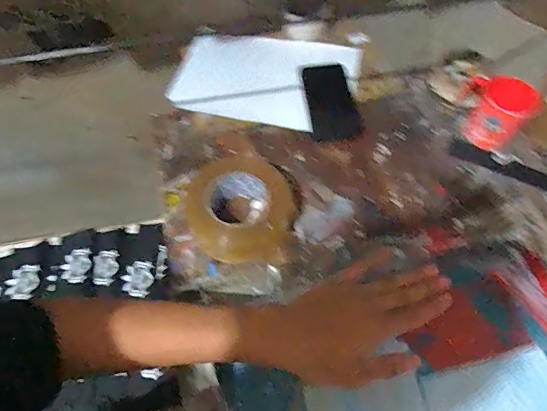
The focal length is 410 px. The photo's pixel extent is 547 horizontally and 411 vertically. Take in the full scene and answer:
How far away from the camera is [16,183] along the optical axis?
3.556 ft

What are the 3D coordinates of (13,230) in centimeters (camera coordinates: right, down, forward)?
(-76.8, 7.3, 121.5)

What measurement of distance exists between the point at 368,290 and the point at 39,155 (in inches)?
36.62

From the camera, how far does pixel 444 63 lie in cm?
69.5

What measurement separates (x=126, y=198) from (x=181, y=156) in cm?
66.8

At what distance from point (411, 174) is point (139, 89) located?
64.8cm

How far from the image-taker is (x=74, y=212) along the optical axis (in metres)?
1.220

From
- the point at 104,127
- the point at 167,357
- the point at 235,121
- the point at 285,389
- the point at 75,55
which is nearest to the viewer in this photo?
the point at 167,357

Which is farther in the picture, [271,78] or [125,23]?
[125,23]

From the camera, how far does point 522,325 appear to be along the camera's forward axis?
508 mm

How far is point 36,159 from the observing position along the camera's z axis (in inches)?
40.29

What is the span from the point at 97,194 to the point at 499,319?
1046mm

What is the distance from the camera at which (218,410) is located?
422 mm

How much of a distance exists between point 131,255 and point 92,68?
0.604 metres

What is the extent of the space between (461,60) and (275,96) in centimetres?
31.0

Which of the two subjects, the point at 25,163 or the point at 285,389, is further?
the point at 25,163

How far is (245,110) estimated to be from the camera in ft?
2.152

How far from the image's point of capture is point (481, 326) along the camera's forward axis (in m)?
0.537

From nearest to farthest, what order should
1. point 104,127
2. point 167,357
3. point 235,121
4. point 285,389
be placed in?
point 167,357 < point 285,389 < point 235,121 < point 104,127

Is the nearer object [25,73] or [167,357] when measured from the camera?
[167,357]

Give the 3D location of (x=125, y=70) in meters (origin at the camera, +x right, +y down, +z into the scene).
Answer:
(-0.318, -0.289, 0.883)

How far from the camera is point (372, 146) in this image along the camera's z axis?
0.630m

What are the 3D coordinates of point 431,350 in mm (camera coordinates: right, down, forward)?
(214, 197, 563)
